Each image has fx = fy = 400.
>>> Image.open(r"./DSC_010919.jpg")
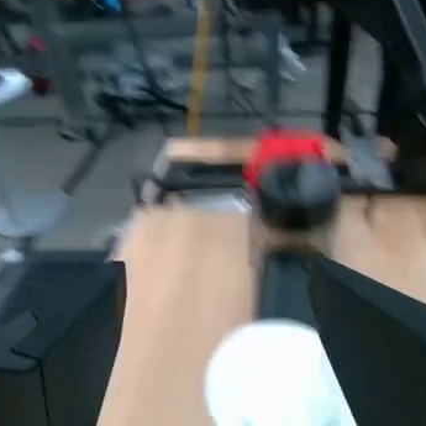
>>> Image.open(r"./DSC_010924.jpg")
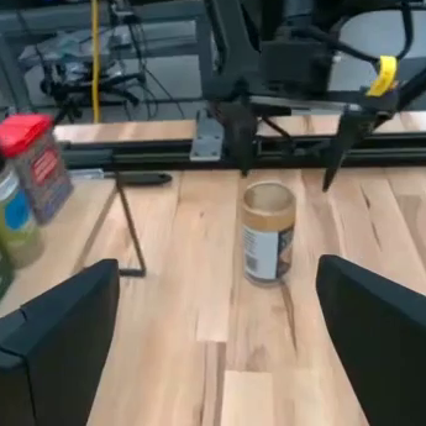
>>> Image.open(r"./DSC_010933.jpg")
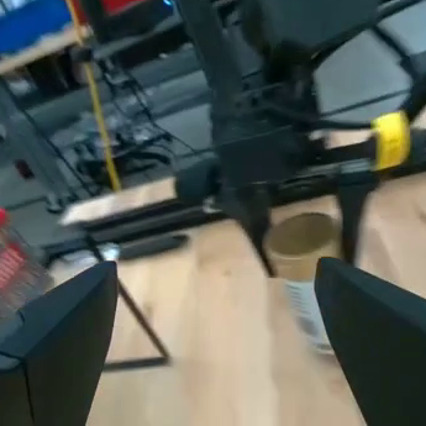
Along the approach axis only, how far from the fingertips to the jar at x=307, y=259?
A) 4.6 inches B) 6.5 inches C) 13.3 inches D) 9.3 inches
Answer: B)
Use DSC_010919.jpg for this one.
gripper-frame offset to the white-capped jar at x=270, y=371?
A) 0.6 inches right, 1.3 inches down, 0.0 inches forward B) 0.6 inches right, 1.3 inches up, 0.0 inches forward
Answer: A)
